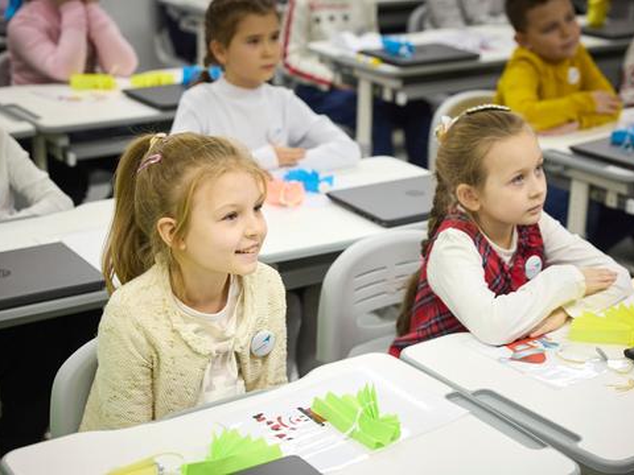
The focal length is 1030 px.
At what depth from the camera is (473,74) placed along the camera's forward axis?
4658 millimetres

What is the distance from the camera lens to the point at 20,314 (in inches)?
84.9

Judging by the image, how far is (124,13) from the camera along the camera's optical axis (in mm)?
6616

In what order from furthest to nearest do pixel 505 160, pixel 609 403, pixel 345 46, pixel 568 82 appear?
1. pixel 345 46
2. pixel 568 82
3. pixel 505 160
4. pixel 609 403

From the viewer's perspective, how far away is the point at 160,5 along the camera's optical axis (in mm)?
6703

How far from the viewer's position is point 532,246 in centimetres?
233

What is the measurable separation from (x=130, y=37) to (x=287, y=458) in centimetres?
559

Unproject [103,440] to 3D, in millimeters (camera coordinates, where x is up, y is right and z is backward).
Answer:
(-306, -322, -1555)

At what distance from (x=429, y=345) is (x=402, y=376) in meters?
0.19

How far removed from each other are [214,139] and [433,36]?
3.33m

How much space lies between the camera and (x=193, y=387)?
183 centimetres

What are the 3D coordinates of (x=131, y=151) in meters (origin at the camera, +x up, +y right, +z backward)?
(0.16, -0.35, -1.93)

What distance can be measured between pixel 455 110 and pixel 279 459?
2.24 metres

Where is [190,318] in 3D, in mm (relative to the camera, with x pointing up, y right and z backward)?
(-147, -229, -1868)

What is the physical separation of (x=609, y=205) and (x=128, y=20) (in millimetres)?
4273

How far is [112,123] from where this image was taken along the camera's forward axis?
3.58 meters

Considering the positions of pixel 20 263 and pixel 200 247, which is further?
pixel 20 263

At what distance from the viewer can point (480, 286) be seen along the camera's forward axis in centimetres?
206

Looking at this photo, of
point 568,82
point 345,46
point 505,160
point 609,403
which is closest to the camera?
point 609,403

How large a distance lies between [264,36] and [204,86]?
0.83ft

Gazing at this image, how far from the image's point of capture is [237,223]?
1840 mm

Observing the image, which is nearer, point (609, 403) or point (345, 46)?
point (609, 403)

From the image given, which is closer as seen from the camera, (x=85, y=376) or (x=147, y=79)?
(x=85, y=376)
